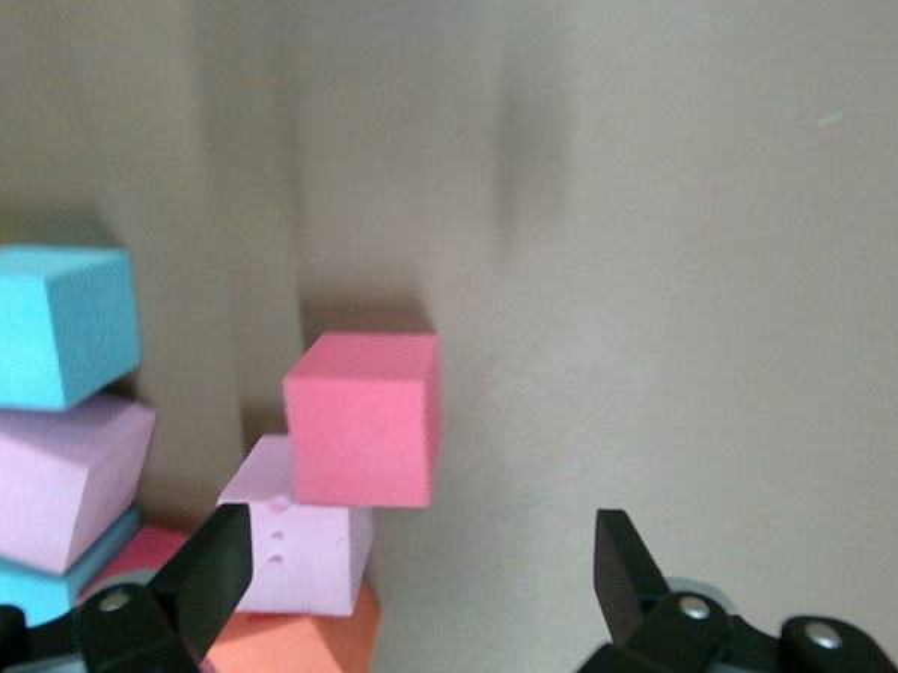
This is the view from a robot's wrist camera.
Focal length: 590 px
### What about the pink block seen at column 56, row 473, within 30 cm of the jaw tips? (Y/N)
Y.

